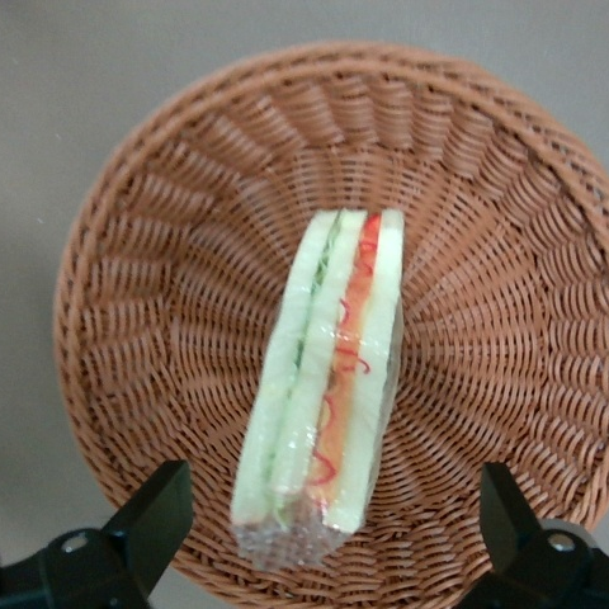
How far do the arm's fingertips sit from the basket at <525, 319>?
Answer: It measures 0.150 m.
